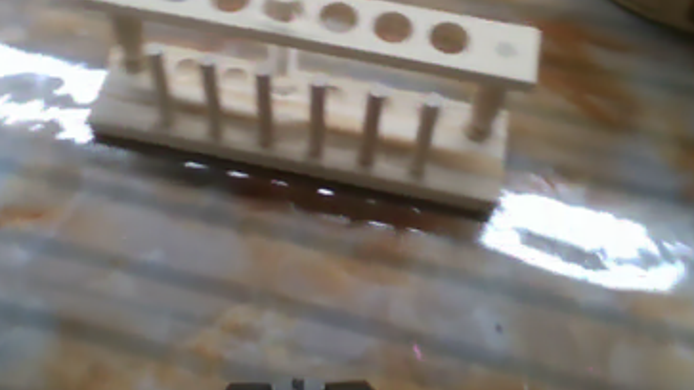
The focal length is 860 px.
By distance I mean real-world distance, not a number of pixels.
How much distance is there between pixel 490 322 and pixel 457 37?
0.149 m

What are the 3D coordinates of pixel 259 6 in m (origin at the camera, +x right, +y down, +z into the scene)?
(-0.045, -0.097, 0.441)

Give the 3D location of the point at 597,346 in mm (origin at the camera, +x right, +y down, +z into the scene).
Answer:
(127, 77, 450)

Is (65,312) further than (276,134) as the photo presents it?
No

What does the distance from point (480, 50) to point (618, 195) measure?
0.128 metres

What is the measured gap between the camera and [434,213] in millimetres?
482

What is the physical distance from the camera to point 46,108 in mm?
500

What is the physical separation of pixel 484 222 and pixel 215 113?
160mm

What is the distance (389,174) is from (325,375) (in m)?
0.115

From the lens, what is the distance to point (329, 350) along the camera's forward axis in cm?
43.9

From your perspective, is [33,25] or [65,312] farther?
[33,25]

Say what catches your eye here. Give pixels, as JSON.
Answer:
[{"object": "rack", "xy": [308, 58]}]

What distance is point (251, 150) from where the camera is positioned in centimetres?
48.0

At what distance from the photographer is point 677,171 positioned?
1.664 ft

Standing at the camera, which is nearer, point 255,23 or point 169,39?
point 255,23

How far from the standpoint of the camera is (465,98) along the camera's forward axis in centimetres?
52.5

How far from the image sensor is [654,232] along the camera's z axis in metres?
0.486

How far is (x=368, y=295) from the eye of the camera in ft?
1.494
